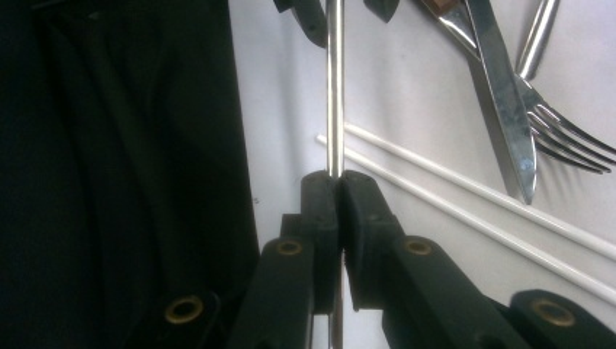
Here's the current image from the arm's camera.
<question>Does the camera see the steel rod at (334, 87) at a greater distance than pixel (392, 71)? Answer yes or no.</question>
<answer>no</answer>
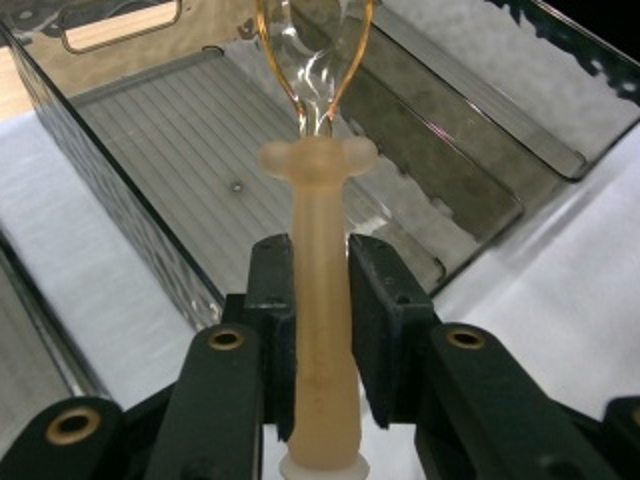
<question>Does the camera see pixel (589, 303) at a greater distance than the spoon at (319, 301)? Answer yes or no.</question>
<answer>yes</answer>
